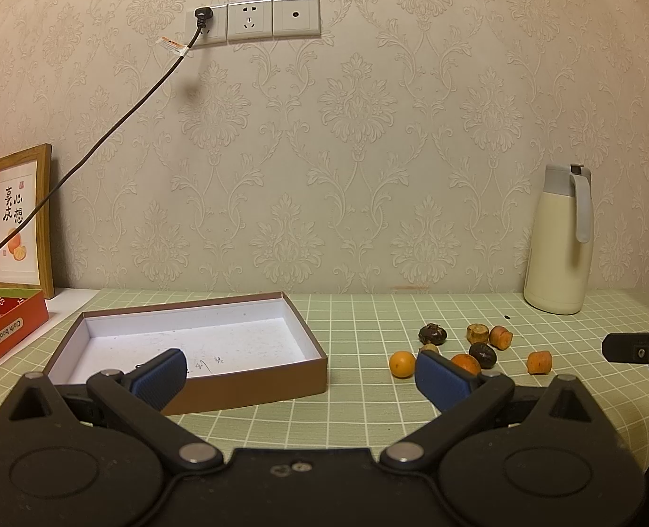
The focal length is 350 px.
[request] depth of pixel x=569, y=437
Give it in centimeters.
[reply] 5.6 centimeters.
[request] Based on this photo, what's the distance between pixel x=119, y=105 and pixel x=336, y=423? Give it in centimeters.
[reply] 70.0 centimeters.
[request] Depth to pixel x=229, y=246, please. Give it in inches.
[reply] 26.2 inches.
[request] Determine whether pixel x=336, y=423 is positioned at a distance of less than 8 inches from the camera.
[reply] Nope.
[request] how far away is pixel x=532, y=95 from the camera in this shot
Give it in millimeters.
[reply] 571 millimeters.
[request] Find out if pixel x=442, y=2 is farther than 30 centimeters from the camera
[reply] Yep.
